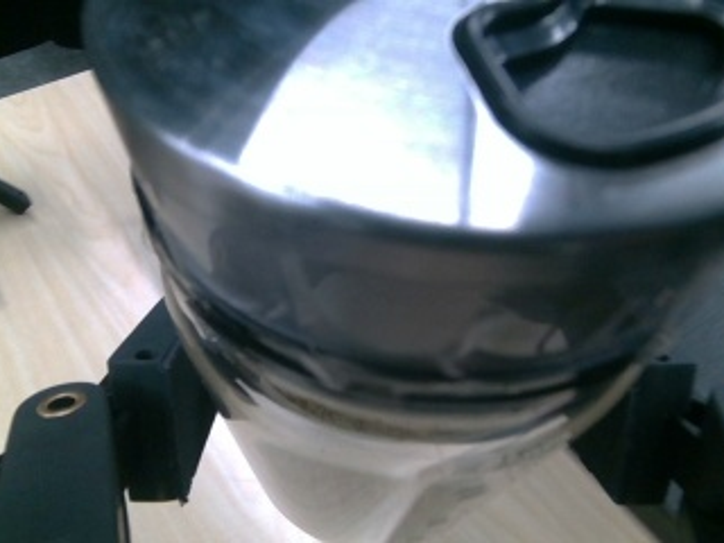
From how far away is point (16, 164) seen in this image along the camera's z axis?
17.26 inches

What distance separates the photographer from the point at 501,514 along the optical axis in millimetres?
324

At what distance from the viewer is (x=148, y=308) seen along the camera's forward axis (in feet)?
1.223

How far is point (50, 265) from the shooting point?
382 mm

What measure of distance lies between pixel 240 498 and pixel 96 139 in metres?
0.372

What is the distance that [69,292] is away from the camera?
14.59 inches

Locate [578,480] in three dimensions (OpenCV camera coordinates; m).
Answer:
(0.148, 0.145, 0.347)

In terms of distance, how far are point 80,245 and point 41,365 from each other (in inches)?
4.27

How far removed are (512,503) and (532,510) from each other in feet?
0.045

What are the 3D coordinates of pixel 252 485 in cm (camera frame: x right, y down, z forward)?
(-7.1, 13.8, 31.2)

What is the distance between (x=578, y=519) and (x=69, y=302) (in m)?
0.396

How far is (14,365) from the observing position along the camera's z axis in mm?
332

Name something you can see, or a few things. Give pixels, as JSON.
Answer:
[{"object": "lid", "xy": [419, 125]}]

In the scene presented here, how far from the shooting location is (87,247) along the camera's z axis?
0.396 metres

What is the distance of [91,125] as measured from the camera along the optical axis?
1.575 feet
